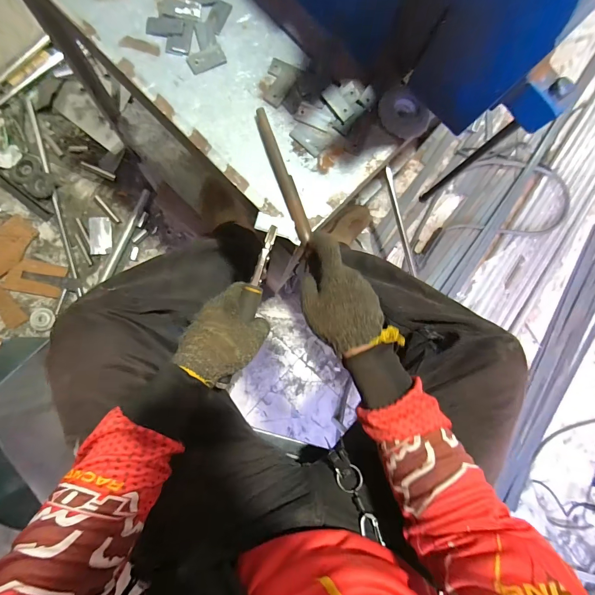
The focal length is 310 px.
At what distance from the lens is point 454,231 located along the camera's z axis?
1007 mm

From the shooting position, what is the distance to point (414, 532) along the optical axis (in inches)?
12.39

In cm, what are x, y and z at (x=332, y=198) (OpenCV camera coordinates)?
(4.8, -13.4, 42.2)

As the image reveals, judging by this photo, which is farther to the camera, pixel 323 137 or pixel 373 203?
pixel 373 203

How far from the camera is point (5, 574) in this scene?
22.9 centimetres

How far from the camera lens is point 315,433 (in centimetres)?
88.4

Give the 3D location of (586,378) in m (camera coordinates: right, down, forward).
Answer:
(0.922, 0.258, 0.995)

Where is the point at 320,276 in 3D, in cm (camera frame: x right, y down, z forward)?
(2.8, -2.5, 37.2)

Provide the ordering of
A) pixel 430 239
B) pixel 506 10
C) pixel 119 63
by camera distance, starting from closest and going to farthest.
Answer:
pixel 506 10
pixel 119 63
pixel 430 239

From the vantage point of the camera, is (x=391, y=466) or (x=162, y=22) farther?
(x=162, y=22)

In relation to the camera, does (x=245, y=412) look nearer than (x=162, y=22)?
No

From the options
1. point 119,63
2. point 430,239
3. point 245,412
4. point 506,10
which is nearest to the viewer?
point 506,10

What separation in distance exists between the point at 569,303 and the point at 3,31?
72.38 inches

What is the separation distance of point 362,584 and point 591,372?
44.95 inches

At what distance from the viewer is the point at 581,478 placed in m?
0.953

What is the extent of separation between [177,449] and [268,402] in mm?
598

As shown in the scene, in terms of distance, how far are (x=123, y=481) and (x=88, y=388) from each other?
0.367 ft

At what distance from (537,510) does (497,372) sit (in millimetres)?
827

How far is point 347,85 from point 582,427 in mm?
1219

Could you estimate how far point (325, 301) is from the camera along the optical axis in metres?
0.354

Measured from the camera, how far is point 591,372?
1.002m

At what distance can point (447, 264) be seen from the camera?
0.997m

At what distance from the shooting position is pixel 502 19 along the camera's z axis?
0.955 ft
